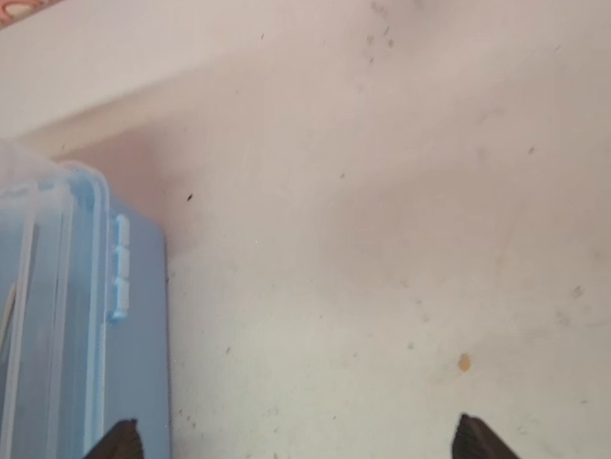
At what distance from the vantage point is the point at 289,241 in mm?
266

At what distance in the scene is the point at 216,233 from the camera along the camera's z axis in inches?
11.08

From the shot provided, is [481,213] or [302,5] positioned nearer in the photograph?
[481,213]

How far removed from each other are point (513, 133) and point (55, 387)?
26.5 cm

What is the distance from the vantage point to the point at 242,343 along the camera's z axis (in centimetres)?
25.4

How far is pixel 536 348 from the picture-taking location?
21.5 cm

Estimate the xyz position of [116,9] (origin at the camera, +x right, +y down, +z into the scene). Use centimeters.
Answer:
(-18.1, -19.7, 38.4)

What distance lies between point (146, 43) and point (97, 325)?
260mm

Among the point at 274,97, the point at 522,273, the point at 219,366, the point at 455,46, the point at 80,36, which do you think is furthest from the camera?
the point at 80,36

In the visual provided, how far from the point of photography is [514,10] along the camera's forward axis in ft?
0.89

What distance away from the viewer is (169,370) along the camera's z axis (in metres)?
0.26

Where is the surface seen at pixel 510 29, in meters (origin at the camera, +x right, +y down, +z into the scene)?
(0.130, -0.121, 0.267)

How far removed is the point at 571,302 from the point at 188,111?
0.27 meters

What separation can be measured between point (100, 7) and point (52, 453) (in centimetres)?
37.5

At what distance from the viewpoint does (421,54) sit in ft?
0.92

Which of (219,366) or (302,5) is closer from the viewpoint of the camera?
(219,366)

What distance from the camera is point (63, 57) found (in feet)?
1.26

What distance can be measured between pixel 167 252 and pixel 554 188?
0.788ft

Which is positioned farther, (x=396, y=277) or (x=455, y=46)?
(x=455, y=46)

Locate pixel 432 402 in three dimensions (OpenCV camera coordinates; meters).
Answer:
(0.063, 0.081, 0.220)

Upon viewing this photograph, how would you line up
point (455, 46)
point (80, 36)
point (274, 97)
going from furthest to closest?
point (80, 36), point (274, 97), point (455, 46)

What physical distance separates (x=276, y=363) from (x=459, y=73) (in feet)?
0.67

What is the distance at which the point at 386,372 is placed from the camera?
0.752 feet
